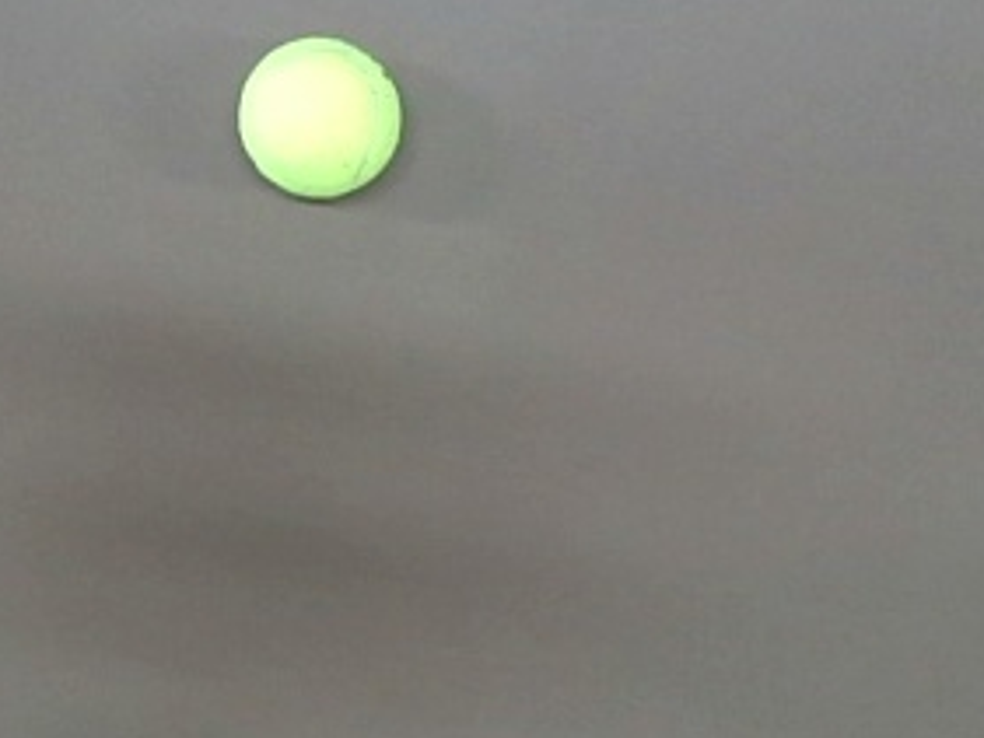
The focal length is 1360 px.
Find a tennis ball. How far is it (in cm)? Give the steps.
Position in the image: (316, 117)
Endpoints: (239, 117), (400, 117)
Size in pixels = 400 - 239 = 161 px
True size ≈ 6.6 cm
Distance = focal length * true size / size in pixels = 1360 * 6.6 / 161 = 55.8 cm
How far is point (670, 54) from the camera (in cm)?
57.7
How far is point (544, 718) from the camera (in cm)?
63.0
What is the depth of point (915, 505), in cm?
60.9
